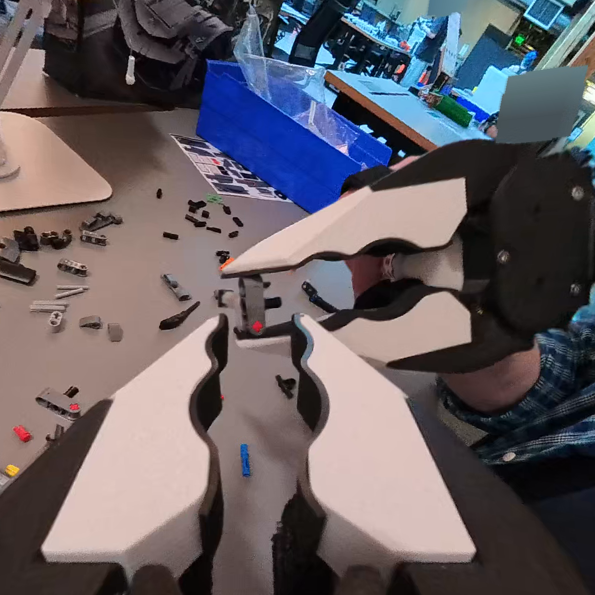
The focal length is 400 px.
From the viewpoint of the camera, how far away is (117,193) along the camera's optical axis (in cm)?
46.1

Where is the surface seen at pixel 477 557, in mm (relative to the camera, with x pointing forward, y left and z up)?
(59, -28, -41)

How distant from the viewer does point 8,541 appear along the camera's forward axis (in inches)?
2.13

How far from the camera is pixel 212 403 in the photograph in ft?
0.332

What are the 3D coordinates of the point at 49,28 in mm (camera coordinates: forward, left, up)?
(573, 334, 348)

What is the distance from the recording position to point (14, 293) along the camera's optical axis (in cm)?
29.0

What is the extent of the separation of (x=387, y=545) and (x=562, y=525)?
0.902 feet

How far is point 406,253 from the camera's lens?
0.182 meters

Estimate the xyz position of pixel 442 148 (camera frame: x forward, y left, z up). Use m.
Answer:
(0.173, -0.054, 0.054)

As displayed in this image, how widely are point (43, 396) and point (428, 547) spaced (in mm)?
247

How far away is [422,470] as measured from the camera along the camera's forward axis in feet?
0.243

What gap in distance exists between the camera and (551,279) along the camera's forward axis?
0.188 metres

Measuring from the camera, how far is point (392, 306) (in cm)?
18.1

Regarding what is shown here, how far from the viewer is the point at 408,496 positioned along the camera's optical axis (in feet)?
0.224
